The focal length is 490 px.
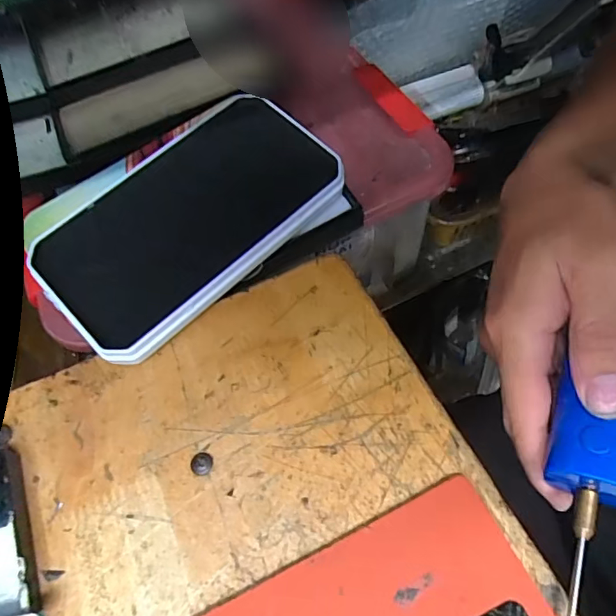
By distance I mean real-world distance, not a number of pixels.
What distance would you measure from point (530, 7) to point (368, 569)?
502 mm

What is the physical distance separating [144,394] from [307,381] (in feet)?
0.282

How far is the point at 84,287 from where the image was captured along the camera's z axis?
27.4 centimetres

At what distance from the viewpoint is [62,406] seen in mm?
260

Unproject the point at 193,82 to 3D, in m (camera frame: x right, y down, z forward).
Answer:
(-0.089, -0.174, 0.381)

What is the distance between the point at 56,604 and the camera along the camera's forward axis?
0.213 metres

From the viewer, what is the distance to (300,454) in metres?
0.239

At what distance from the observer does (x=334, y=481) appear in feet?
0.759

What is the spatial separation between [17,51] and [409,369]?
16.02 inches

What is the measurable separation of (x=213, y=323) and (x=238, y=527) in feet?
0.354

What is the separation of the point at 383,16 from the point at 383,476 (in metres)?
0.436

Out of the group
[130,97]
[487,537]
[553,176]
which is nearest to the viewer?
[487,537]

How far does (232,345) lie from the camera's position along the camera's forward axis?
27.1cm

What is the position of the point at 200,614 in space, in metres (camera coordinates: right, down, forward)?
(-0.045, 0.128, 0.206)

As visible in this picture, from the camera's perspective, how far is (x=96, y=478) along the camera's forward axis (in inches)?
9.42

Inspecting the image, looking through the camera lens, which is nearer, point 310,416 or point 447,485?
point 447,485

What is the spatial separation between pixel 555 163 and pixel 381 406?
0.493 ft

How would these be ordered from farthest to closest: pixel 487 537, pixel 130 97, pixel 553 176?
pixel 130 97 → pixel 553 176 → pixel 487 537

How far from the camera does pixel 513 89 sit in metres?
0.499

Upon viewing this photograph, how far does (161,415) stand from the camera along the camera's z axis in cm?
25.3

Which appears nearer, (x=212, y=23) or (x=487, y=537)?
(x=487, y=537)

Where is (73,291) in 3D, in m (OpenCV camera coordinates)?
(-0.129, -0.009, 0.271)
